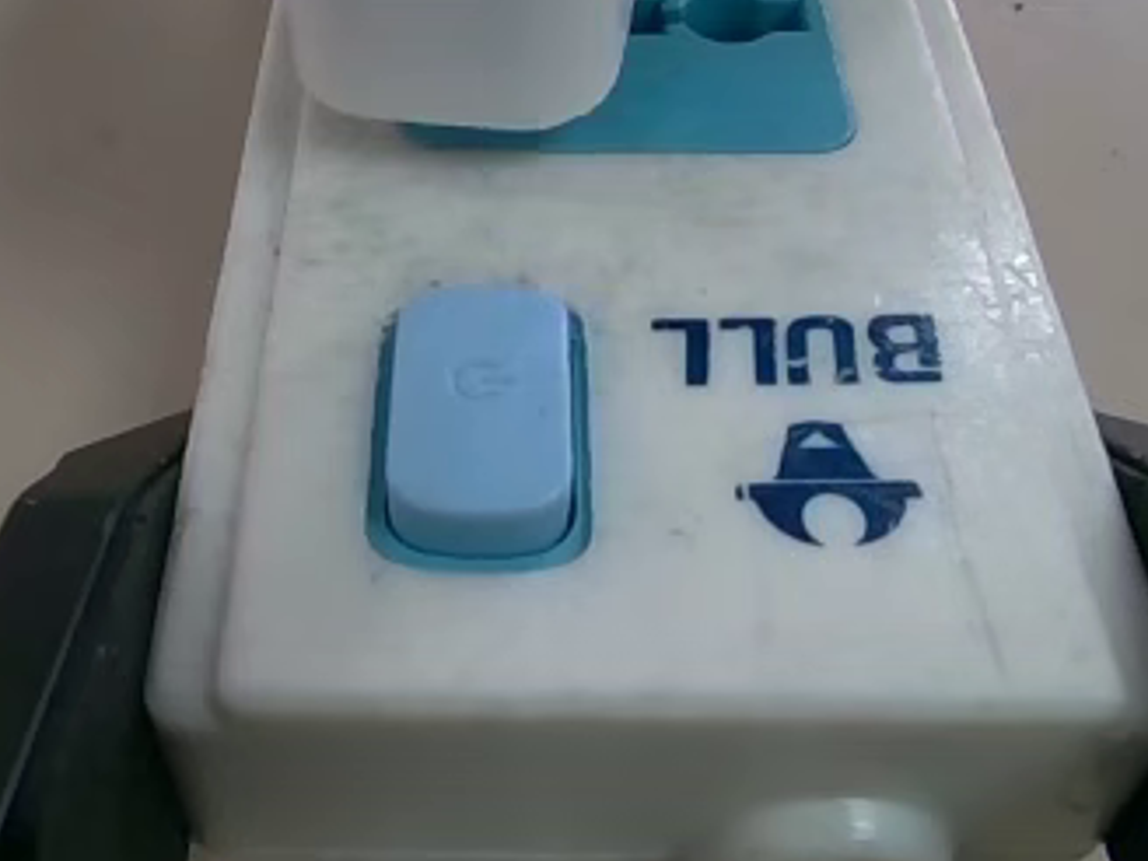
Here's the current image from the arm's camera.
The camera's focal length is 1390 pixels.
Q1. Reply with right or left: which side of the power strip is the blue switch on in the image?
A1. left

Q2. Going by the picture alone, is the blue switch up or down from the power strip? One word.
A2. up

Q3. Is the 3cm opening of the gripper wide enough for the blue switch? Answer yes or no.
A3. yes

